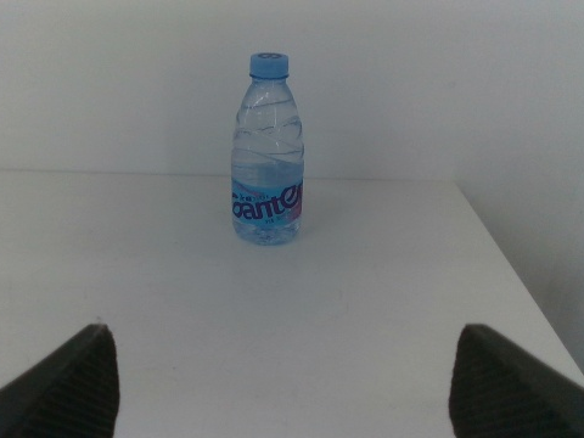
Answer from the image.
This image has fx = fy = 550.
Question: Would you say the bottle at (269, 146) is less than 0.2 m from the gripper's fingertips?
Answer: no

